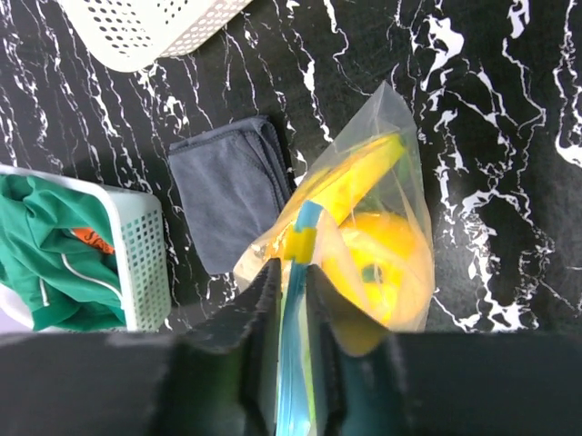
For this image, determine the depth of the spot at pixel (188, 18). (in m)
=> 0.298
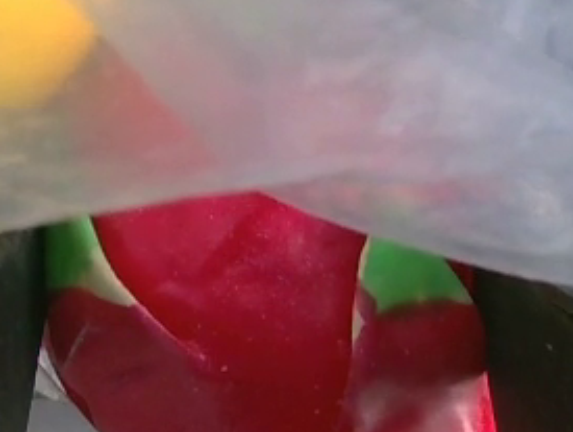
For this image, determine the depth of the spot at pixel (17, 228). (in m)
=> 0.122
